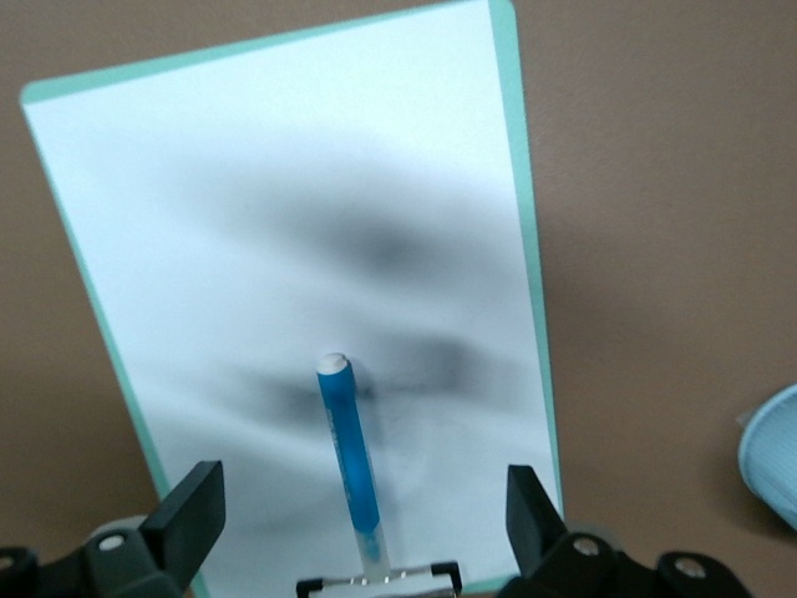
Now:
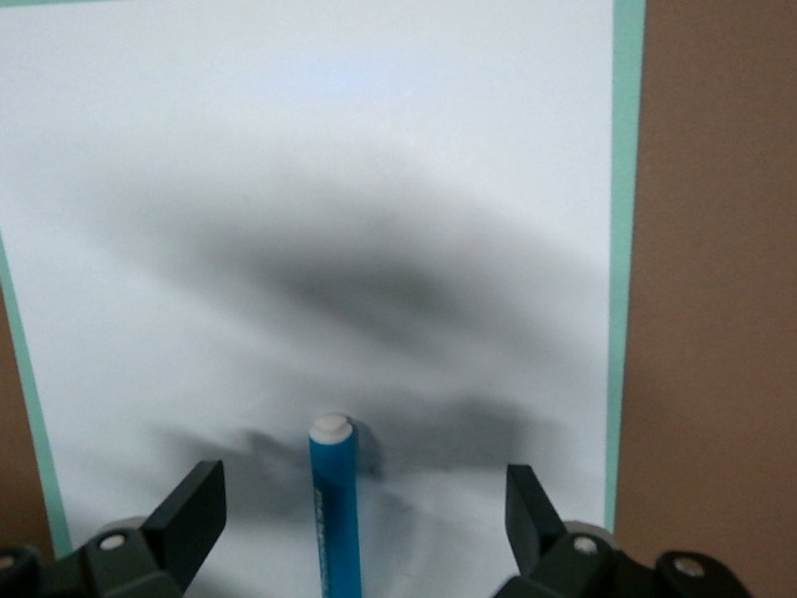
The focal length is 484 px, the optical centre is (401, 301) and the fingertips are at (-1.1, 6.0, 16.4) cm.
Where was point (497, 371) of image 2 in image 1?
[453, 311]
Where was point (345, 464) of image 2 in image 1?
[346, 389]
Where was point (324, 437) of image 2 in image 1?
[327, 370]
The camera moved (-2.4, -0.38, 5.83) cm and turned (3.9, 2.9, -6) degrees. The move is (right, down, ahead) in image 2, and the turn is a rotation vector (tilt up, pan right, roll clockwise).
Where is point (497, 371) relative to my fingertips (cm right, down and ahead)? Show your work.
Same point in image 1: (453, 311)
Lens distortion: small
Corrected for the turn = (453, 311) rotated by (-3.9, -2.9, 6) degrees = (425, 348)
Disparity in x = 425 - 497 = -72 px
Pixels from centre = 425 - 401 = 24 px
Depth = (focal length * move right - pixels from centre * move ahead) / disparity = (484 * (-2.4) - 24 * 5.83) / (-72) = (-1161.6 - 139.92) / (-72) = -1301.52 / (-72) = 18.1 cm
Right of the camera = (x - centre x) * depth / focal length = (497 - 401) * 18.1 / 484 = 3.6 cm
Down from the camera = (y - centre y) * depth / focal length = (371 - 301) * 18.1 / 484 = 2.6 cm
From the fingertips = (right, down, depth) - fingertips = (3.6, 2.6, 18.1) - (-1.1, 6.0, 16.4) = (4.7, -3.4, 1.7) cm
Between the fingers? no
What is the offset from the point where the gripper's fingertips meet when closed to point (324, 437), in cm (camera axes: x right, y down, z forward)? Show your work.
Same point in image 1: (327, 370)
Lens distortion: small
Corrected for the turn = (327, 370) rotated by (-3.9, -2.9, 6) degrees = (292, 395)
Disparity in y = 395 - 437 = -42 px
Pixels from centre = 395 - 301 = 94 px
Depth = (focal length * move down - pixels from centre * move ahead) / disparity = (484 * (-0.38) - 94 * 5.83) / (-42) = (-183.92 - 548.02) / (-42) = -731.94 / (-42) = 17.4 cm
Right of the camera = (x - centre x) * depth / focal length = (324 - 401) * 17.4 / 484 = -2.8 cm
Down from the camera = (y - centre y) * depth / focal length = (437 - 301) * 17.4 / 484 = 4.9 cm
From the fingertips = (right, down, depth) - fingertips = (-2.8, 4.9, 17.4) - (-1.1, 6.0, 16.4) = (-1.7, -1.1, 1.0) cm
Between the fingers? maybe
